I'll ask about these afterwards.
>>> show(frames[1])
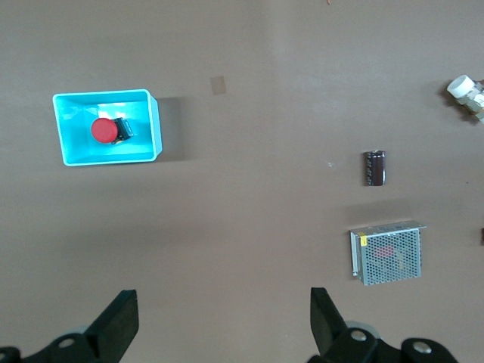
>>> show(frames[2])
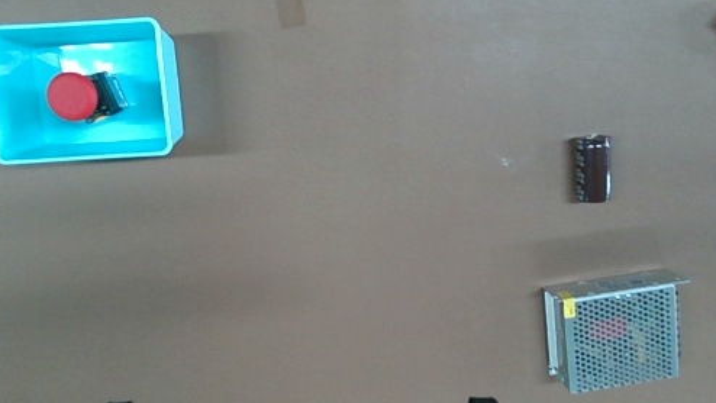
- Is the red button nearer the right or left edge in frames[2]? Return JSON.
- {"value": "left"}
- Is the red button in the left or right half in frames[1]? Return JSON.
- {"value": "left"}
